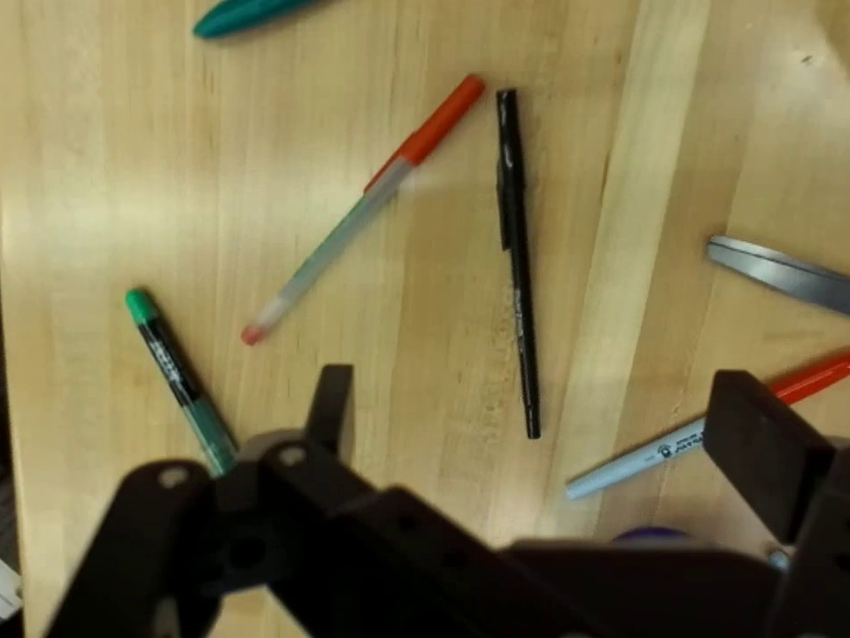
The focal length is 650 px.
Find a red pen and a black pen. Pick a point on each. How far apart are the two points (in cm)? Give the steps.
Red pen: at (362, 213), depth ≈ 27.5 cm
Black pen: at (518, 258), depth ≈ 27.3 cm
Gap in the image plane ≈ 6.8 cm
Depth gap = 27.5 − 27.3 = 0.2 cm
Straight-line distance = √(gap in the image plane² + depth gap²) = √(6.8² + 0.2²) = 6.8 cm
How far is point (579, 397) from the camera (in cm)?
29.6
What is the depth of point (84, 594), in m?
0.082
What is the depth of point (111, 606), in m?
0.080
